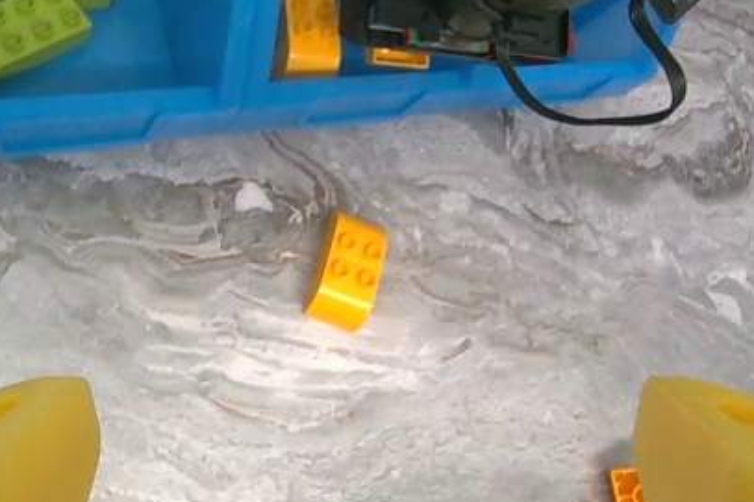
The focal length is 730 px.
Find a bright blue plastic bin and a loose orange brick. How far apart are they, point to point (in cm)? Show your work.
Bright blue plastic bin: pixel (50, 123), depth ≈ 32.0 cm
Loose orange brick: pixel (347, 269), depth ≈ 39.0 cm
Offset in the image plane ≈ 15.1 cm
Depth offset = 39.0 - 32.0 = 7.0 cm
Straight-line distance = sqrt(offset in the image plane^2 + depth offset^2) = sqrt(15.1^2 + 7.0^2) = 16.6 cm
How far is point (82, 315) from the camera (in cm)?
34.6
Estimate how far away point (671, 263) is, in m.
0.522
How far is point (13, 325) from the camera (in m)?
0.332
